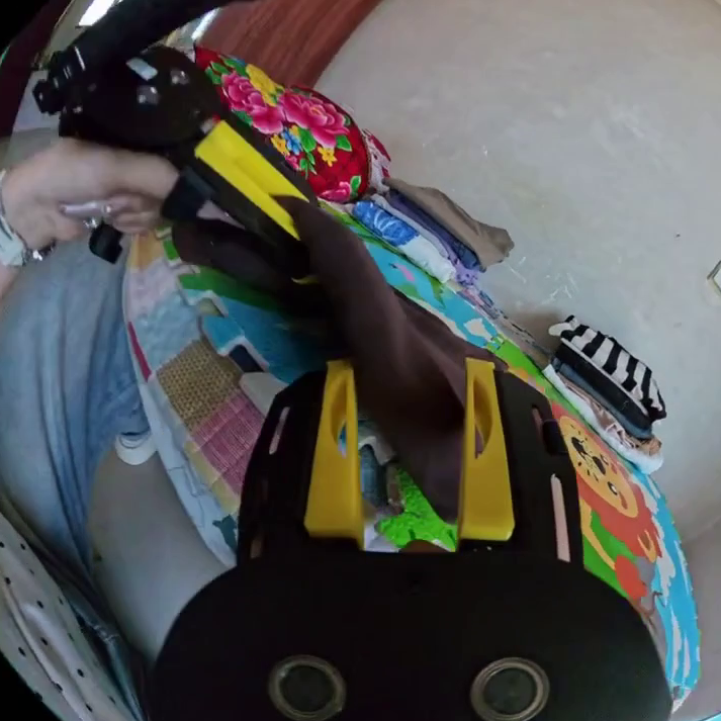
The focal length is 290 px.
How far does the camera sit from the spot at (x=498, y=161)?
976 millimetres.
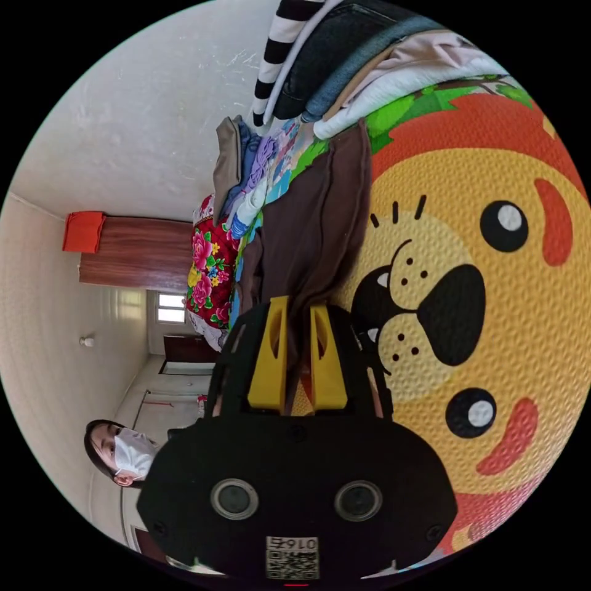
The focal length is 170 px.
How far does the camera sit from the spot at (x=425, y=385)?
89 millimetres.
